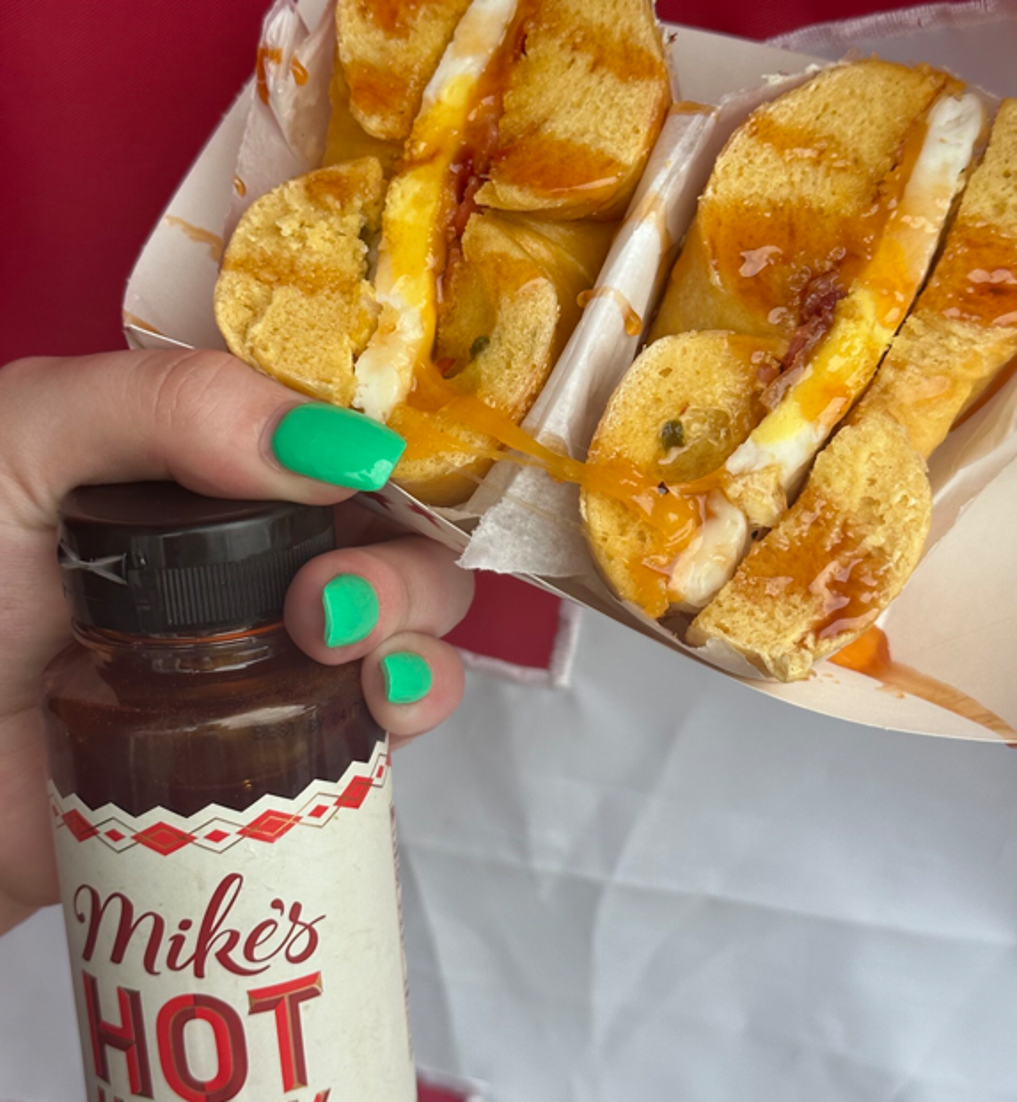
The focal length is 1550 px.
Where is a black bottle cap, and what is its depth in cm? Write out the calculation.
Location: (181, 558)
Endpoints: (61, 558), (334, 543)
Size in the image = √((334 - 61)² + (558 - 543)²) = 273 px
True size ≈ 4.1 cm
Distance = focal length · true size / size in the image = 1550 · 4.1 / 273 = 23.3 cm
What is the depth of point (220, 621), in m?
0.232
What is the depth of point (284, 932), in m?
0.236
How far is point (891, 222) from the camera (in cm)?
23.3
